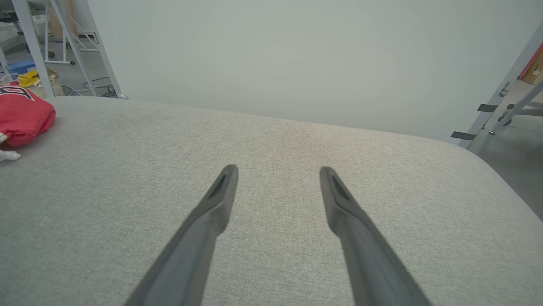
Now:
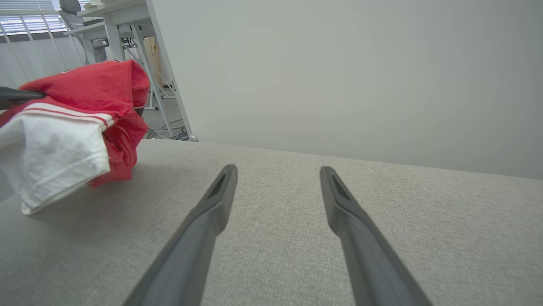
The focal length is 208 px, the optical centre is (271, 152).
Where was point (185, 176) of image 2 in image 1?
[118, 129]
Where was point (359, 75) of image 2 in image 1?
[283, 46]
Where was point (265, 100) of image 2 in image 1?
[199, 62]
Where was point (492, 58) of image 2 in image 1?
[379, 42]
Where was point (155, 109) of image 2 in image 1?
[71, 63]
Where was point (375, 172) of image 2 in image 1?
[284, 126]
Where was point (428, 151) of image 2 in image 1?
[333, 115]
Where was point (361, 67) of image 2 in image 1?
[285, 39]
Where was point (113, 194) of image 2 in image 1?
[42, 146]
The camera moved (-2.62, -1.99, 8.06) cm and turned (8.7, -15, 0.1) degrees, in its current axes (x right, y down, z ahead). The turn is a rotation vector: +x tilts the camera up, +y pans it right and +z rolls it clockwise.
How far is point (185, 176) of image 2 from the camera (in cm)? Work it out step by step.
In image 1: (118, 129)
Lens distortion: small
Without the rotation = (118, 129) rotated by (-8.7, 15, -0.1) degrees = (190, 162)
Shift in y = 162 − 176 = -14 px
Pixels from centre = 162 − 152 = 10 px
Depth = (focal length × move down − pixels from centre × move ahead) ÷ shift = (208 × (-1.99) − 10 × 8.06) ÷ (-14) = (-413.92 − 80.6) ÷ (-14) = -494.52 ÷ (-14) = 35.3 cm
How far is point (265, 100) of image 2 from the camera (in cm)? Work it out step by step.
In image 1: (199, 62)
Lens distortion: small
Without the rotation = (199, 62) rotated by (-8.7, 15, -0.1) degrees = (258, 101)
Shift in x = 258 − 265 = -7 px, too small to triangulate
Depth by eye ≈ 61.4 cm
